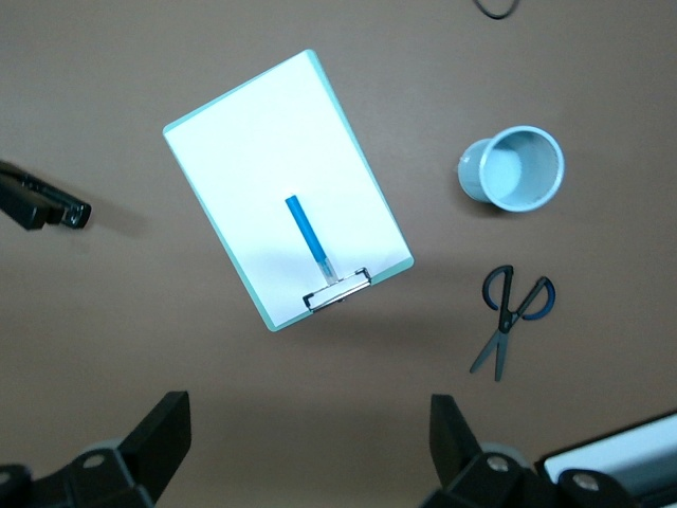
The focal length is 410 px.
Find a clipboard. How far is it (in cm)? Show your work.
Position in the image: (271, 142)
Endpoints: (215, 229), (364, 155)
Size in the image = sqrt((364 - 215)**2 + (229 - 155)**2) = 166 px
Real size ~ 22.1 cm
Depth = focal length * real size / size in the image = 410 * 22.1 / 166 = 54.6 cm
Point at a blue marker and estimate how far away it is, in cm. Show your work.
Position in the image: (292, 201)
Endpoints: (290, 198), (333, 282)
Size in the image = sqrt((333 - 290)**2 + (282 - 198)**2) = 94 px
Real size ~ 12.6 cm
Depth = focal length * real size / size in the image = 410 * 12.6 / 94 = 55.0 cm
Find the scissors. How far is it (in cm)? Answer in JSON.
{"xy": [509, 318], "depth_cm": 55.2}
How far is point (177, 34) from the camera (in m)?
0.52
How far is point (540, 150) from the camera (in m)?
0.45
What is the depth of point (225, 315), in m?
0.57
